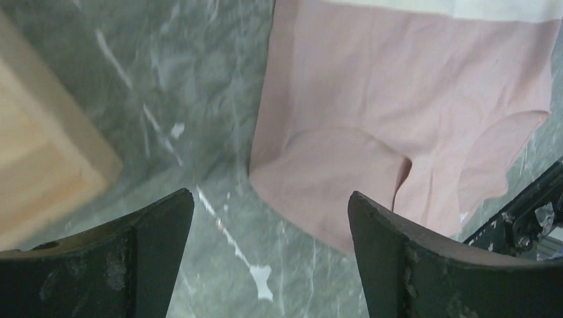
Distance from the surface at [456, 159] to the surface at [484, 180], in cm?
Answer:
6.0 centimetres
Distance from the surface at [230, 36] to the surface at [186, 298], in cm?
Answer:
17.7 centimetres
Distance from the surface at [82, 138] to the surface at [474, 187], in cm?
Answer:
34.3 centimetres
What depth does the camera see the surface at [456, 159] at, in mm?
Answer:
278 millimetres
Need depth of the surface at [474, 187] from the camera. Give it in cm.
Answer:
30.1 centimetres
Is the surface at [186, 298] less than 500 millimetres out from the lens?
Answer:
yes
